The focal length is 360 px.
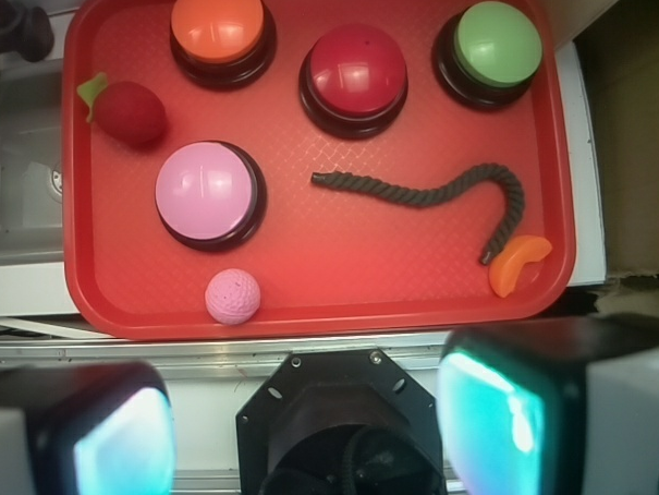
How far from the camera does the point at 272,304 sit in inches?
11.30

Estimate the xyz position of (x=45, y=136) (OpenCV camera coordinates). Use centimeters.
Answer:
(-24.7, -9.7, 28.6)

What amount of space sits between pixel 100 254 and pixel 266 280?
0.139m

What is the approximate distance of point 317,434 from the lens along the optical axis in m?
0.197

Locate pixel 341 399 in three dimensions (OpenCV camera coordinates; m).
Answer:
(0.008, 0.101, 0.235)

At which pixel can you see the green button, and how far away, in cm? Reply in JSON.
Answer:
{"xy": [498, 44], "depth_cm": 27.5}

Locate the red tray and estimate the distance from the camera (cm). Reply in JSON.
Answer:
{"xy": [326, 306], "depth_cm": 29.0}

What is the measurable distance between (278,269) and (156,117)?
6.02 inches

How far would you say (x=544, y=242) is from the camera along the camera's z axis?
0.961 ft

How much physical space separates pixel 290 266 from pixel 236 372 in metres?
0.095

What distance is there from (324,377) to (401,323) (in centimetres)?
7.4

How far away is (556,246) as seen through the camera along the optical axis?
29.8cm

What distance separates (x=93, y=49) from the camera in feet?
0.937

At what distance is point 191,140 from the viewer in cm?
28.9

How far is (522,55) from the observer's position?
10.92 inches

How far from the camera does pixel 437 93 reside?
305mm
